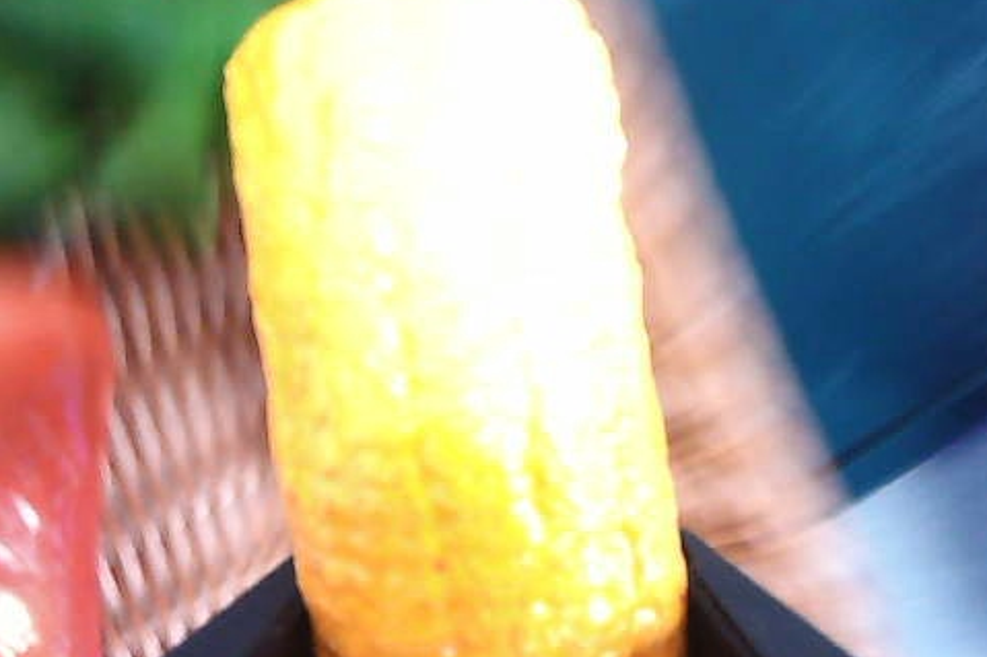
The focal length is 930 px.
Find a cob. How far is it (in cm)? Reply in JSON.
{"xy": [460, 398], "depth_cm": 8.5}
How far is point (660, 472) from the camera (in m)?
0.099
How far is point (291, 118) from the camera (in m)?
0.086
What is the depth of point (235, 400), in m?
0.207
